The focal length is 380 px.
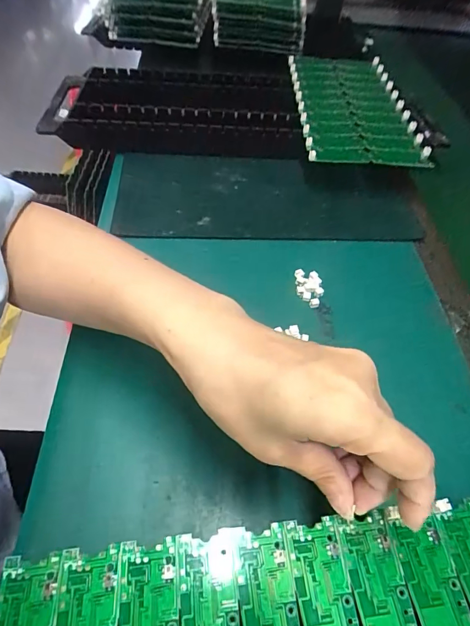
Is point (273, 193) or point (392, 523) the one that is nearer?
point (392, 523)

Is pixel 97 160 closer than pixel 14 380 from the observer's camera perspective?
Yes

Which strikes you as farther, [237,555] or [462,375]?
[462,375]

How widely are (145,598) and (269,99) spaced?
1.706 ft

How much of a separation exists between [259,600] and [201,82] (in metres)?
0.52

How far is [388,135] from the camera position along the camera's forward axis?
434 millimetres

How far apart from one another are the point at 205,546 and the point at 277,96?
0.51 m

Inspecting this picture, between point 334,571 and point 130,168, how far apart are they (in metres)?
0.40

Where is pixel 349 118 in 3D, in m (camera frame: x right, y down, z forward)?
(0.135, -0.230, 0.454)

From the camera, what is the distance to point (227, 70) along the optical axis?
19.98 inches

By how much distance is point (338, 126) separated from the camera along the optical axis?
1.447 ft

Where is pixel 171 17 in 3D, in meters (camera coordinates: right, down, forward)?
(-0.088, -0.410, 0.533)

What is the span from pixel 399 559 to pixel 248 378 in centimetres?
11.8

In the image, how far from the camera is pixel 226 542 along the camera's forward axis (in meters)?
0.18

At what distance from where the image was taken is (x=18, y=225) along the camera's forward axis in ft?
0.81

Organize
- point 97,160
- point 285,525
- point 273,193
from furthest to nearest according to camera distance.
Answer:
point 97,160 > point 273,193 > point 285,525

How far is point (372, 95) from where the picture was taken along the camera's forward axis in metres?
0.48

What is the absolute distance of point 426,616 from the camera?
17.1 centimetres

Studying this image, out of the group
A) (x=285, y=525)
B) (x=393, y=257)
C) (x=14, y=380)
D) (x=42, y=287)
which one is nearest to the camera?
(x=285, y=525)

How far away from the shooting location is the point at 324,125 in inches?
17.30

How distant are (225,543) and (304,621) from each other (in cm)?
4.5

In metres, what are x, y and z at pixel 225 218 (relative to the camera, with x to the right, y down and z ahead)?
(-0.009, -0.093, 0.378)

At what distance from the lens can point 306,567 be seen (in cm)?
17.9
